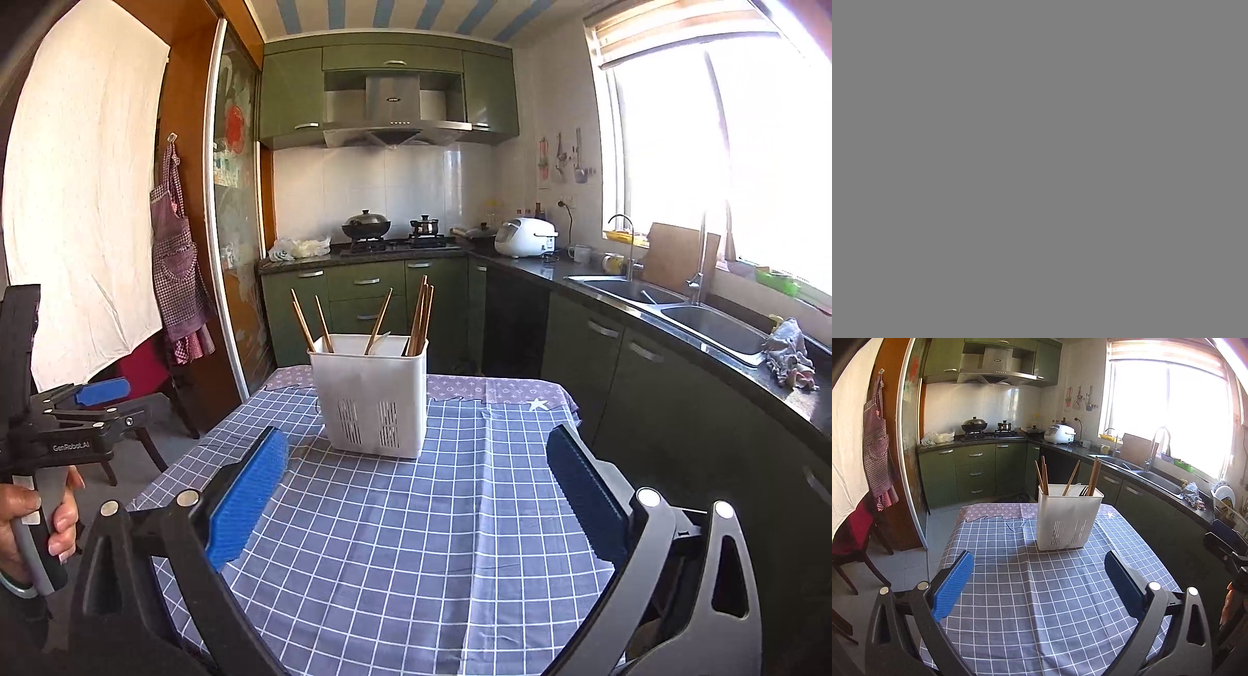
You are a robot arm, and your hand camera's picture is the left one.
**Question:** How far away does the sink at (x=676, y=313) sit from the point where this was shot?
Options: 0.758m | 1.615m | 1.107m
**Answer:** 0.758m

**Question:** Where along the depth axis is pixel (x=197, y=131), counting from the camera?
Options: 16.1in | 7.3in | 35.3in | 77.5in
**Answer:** 35.3in

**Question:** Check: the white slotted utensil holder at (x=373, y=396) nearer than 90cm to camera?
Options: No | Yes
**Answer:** Yes

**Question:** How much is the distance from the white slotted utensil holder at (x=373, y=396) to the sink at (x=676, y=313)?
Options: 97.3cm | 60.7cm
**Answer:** 97.3cm

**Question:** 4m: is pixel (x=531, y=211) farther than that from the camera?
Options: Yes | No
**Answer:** No

